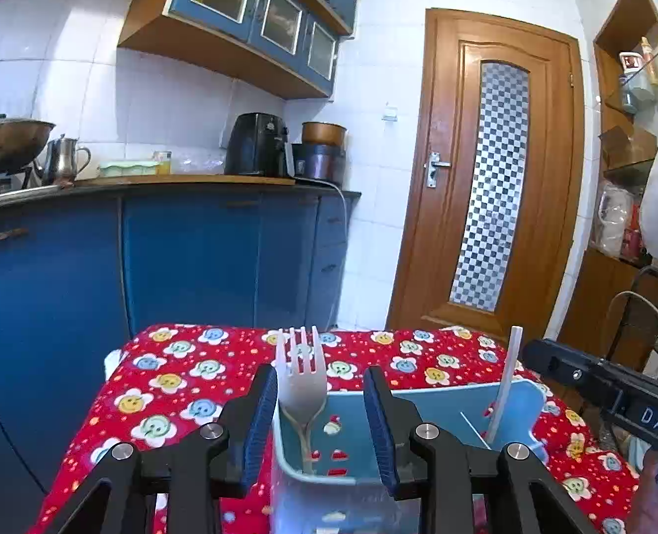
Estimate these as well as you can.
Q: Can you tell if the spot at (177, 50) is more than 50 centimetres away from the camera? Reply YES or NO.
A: YES
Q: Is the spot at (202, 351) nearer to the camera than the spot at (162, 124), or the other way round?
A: The spot at (202, 351)
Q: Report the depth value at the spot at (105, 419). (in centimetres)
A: 19.7 centimetres
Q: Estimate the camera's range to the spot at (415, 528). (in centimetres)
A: 11.1 centimetres
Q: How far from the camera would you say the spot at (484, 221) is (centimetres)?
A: 134.0 centimetres
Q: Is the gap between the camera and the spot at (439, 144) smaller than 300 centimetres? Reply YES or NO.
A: YES
